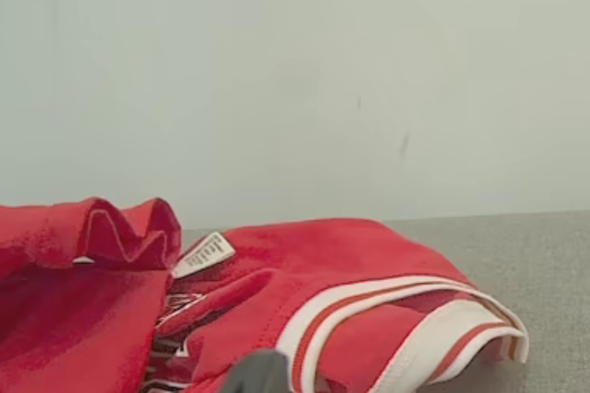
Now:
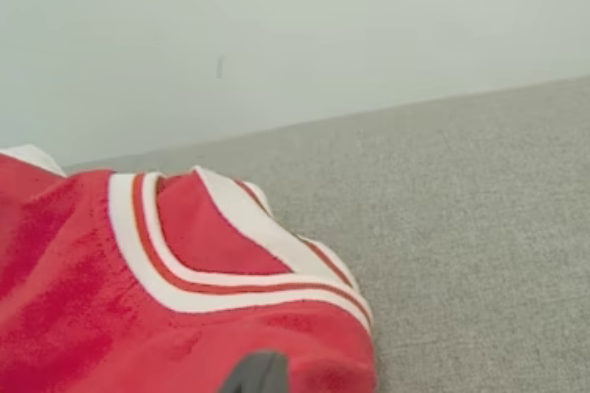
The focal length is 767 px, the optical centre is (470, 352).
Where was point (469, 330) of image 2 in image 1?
out of view
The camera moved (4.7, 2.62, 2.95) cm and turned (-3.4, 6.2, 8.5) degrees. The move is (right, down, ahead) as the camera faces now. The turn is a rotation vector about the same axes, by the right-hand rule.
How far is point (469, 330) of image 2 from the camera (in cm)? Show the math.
Match in image 1: out of view, so can't triangulate
Estimated depth ~ 25.5 cm
